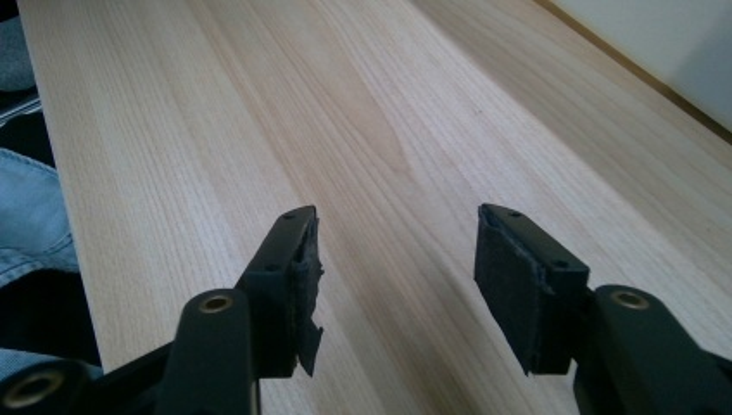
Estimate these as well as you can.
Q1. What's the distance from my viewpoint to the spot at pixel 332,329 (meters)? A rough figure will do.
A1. 0.12 meters

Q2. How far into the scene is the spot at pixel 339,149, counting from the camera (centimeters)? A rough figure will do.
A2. 15 centimeters

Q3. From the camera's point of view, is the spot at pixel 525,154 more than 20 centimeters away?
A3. no

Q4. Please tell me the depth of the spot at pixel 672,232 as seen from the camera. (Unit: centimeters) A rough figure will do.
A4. 12 centimeters

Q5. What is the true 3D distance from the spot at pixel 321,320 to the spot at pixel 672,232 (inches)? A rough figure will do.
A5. 5 inches

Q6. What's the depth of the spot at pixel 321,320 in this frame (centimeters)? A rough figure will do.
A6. 12 centimeters

